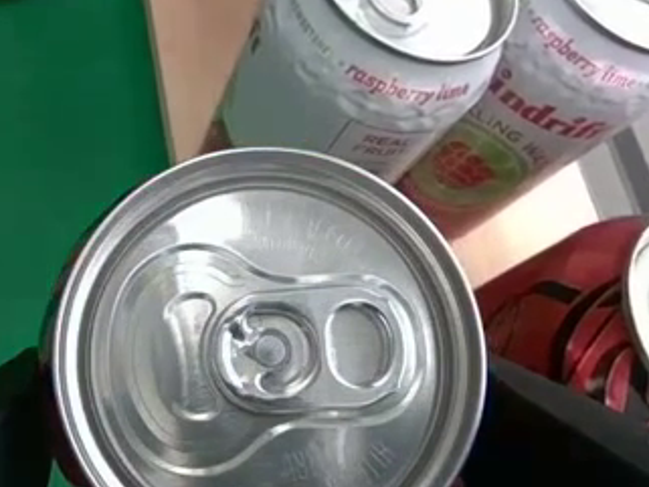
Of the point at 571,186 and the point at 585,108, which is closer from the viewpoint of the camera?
the point at 585,108

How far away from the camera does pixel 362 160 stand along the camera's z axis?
0.601 ft

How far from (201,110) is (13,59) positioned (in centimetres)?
10.4

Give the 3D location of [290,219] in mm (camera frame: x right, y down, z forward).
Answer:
(-5, -3, 87)

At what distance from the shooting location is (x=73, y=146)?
0.291 m

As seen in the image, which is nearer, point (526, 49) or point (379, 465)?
point (379, 465)

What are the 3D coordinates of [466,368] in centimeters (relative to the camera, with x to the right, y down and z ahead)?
(1.7, 1.6, 8.7)

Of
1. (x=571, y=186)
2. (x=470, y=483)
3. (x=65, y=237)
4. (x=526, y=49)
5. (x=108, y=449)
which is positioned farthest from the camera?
(x=571, y=186)

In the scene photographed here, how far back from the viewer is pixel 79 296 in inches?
3.00

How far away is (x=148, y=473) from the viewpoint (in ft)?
0.239

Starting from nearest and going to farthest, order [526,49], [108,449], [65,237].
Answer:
[108,449]
[526,49]
[65,237]

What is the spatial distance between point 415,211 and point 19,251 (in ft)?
0.738

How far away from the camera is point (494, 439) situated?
0.096 m

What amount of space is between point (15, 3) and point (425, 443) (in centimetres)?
31.5

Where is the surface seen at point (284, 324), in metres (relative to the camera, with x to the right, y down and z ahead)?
(-0.005, 0.010, 0.083)

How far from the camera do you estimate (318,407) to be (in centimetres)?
8.1

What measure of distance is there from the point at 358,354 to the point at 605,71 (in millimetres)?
140

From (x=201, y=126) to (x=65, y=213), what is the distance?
0.238ft

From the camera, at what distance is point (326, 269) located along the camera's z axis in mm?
86

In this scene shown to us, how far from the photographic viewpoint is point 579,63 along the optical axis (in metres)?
0.190

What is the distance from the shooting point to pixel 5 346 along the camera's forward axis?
247 mm

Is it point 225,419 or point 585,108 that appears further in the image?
point 585,108
